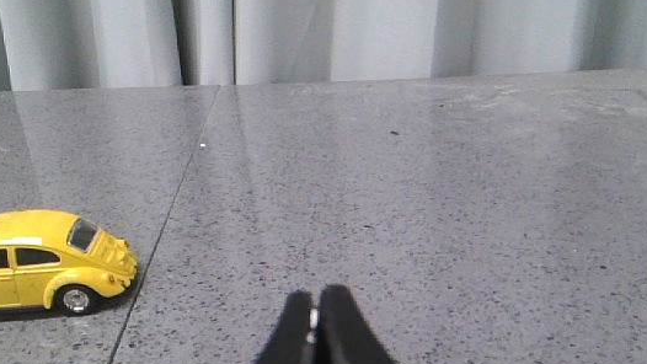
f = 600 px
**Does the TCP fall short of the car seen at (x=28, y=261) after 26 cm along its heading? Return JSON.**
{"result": false}

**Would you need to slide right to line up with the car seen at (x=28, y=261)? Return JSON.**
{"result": false}

